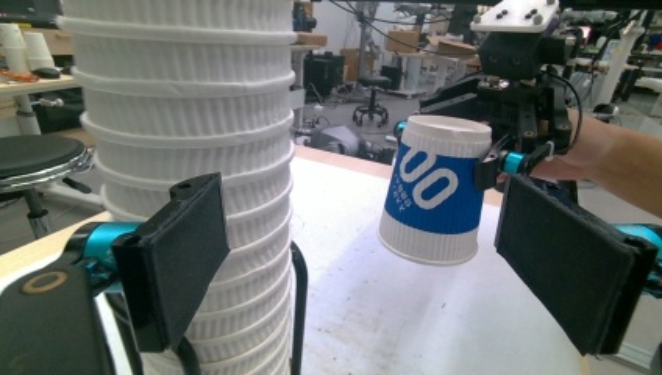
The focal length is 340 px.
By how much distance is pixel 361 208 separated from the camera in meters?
0.501

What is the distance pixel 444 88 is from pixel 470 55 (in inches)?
92.97

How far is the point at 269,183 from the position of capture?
0.131m

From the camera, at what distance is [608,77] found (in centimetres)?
251.0

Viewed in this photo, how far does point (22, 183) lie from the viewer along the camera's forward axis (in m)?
0.825

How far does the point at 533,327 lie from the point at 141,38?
36.9 centimetres

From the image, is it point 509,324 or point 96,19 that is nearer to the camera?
point 96,19

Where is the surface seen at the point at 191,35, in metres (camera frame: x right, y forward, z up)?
(-0.039, 0.095, 0.043)

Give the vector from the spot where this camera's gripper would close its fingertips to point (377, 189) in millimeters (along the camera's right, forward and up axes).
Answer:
(66, 447, 3)

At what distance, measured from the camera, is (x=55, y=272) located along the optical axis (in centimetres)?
6.4

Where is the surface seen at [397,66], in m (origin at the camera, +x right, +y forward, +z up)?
(0.759, 3.887, 1.387)

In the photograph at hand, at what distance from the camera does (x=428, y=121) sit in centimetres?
23.8

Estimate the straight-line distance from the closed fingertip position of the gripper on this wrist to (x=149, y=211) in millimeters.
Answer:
73

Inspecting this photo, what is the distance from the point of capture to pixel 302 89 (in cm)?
276.1

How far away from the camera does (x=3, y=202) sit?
5.377 ft

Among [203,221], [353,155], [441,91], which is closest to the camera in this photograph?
[203,221]

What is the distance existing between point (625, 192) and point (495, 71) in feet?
0.594

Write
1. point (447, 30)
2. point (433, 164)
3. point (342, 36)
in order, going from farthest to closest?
point (342, 36), point (447, 30), point (433, 164)

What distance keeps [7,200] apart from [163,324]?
2.211m

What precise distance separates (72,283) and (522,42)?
288 millimetres

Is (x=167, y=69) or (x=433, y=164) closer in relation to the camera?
(x=167, y=69)

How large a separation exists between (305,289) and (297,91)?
264.8cm

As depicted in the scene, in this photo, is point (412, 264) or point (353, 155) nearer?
point (412, 264)

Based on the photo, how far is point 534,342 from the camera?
297mm

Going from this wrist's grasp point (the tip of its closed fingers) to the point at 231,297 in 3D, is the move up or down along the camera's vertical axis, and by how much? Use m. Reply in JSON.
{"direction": "down", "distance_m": 0.038}

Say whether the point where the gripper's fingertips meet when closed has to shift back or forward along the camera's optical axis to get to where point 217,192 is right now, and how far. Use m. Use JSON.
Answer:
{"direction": "back", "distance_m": 0.020}

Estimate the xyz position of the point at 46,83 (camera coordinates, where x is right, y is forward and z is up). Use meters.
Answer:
(-0.999, 1.177, 0.363)
